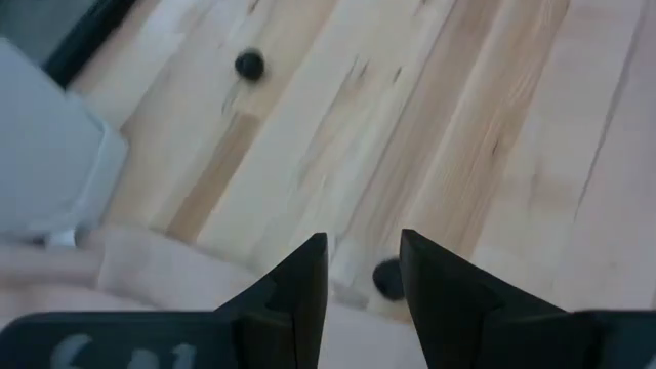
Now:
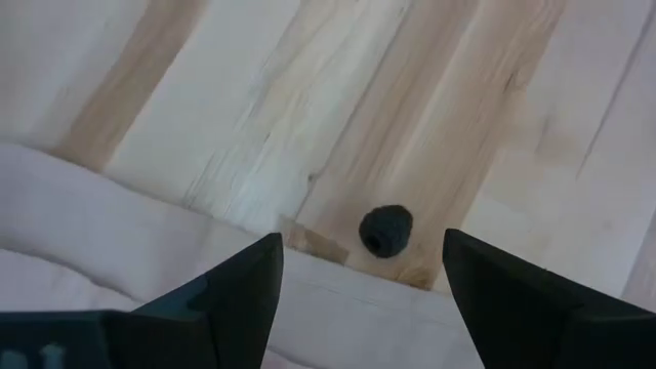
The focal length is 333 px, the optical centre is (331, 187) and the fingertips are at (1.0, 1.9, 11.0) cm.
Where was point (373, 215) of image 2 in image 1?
[381, 264]
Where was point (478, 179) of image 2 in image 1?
[476, 232]
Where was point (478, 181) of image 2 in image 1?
[476, 234]
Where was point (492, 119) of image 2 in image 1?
[484, 179]
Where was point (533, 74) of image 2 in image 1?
[517, 137]
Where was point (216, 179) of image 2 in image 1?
[268, 245]
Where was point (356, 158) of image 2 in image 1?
[371, 220]
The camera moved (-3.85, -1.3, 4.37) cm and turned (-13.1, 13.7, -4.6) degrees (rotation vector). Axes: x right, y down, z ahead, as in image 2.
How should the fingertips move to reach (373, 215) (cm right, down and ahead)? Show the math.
Match in image 1: (381, 264)
Lens distortion: small
With the camera's turn undone = (381, 264) rotated by (13.1, -13.7, 4.6) degrees = (297, 187)
Shift in x = 297 - 373 = -76 px
Pixels from centre = 297 - 331 = -34 px
Depth = (focal length * move right - pixels from centre * move ahead) / shift = (333 * (-3.85) - (-34) * 4.37) / (-76) = (-1282.05 - (-148.58)) / (-76) = -1133.47 / (-76) = 14.9 cm
Right of the camera = (x - centre x) * depth / focal length = (373 - 331) * 14.9 / 333 = 1.9 cm
Down from the camera = (y - centre y) * depth / focal length = (215 - 187) * 14.9 / 333 = 1.3 cm
Offset = (right, down, depth) - fingertips = (1.9, 1.3, 14.9) - (1.0, 1.9, 11.0) = (0.9, -0.6, 3.9) cm
Between the fingers? no
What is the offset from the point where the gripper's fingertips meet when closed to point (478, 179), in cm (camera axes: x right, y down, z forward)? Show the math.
Match in image 1: (476, 232)
Lens distortion: small
With the camera's turn undone = (476, 232) rotated by (13.1, -13.7, 4.6) degrees = (387, 162)
Shift in x = 387 - 478 = -91 px
Pixels from centre = 387 - 331 = 56 px
Depth = (focal length * move right - pixels from centre * move ahead) / shift = (333 * (-3.85) - 56 * 4.37) / (-91) = (-1282.05 - 244.72) / (-91) = -1526.77 / (-91) = 16.8 cm
Right of the camera = (x - centre x) * depth / focal length = (478 - 331) * 16.8 / 333 = 7.4 cm
Down from the camera = (y - centre y) * depth / focal length = (179 - 187) * 16.8 / 333 = -0.4 cm
Offset = (right, down, depth) - fingertips = (7.4, -0.4, 16.8) - (1.0, 1.9, 11.0) = (6.4, -2.3, 5.8) cm
Between the fingers? no
